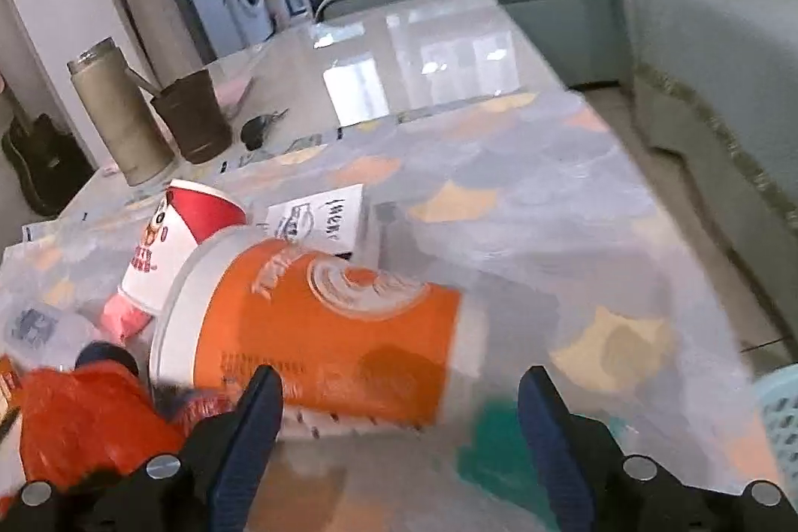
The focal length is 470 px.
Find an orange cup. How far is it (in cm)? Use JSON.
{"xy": [323, 332], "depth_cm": 15.2}
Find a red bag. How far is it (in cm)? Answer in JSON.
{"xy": [81, 421], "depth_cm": 14.0}
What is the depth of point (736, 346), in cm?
16.3
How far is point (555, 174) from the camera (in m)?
0.28
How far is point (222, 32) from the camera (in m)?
2.53
